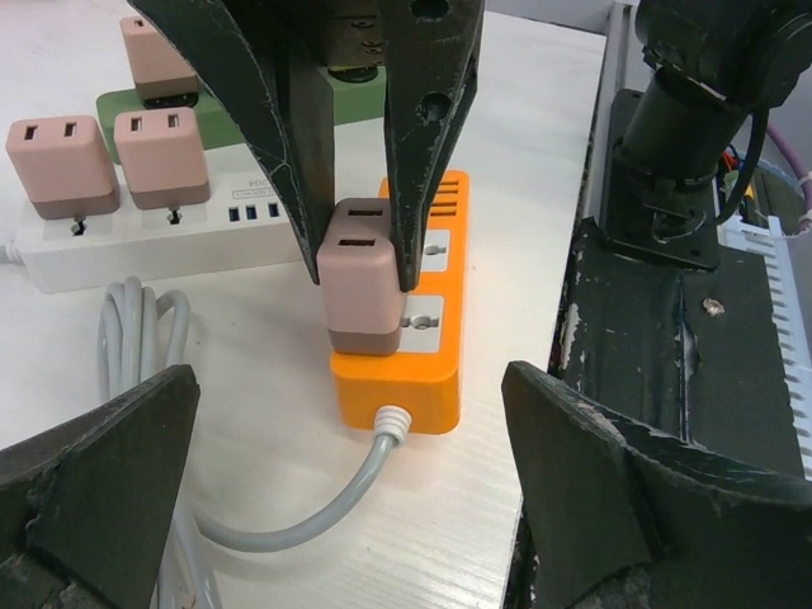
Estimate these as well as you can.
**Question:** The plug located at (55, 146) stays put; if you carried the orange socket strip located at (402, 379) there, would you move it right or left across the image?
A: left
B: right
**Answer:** A

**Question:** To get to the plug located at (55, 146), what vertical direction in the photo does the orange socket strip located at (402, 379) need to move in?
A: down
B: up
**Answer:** B

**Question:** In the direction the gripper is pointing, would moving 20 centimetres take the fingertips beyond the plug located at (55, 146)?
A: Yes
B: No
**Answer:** A

